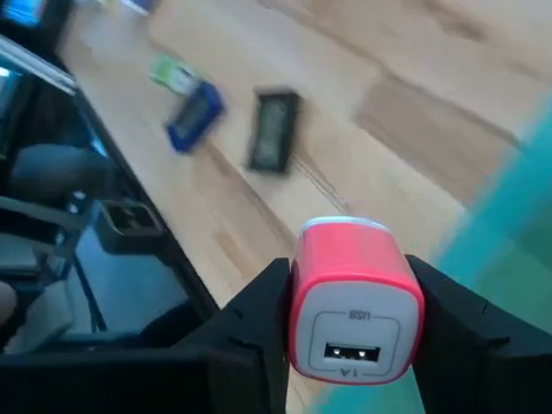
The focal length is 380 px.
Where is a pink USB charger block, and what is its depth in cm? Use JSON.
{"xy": [358, 308], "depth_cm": 8.0}
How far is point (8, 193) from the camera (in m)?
0.659
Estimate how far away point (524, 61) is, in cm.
19.4
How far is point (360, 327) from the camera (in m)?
0.082
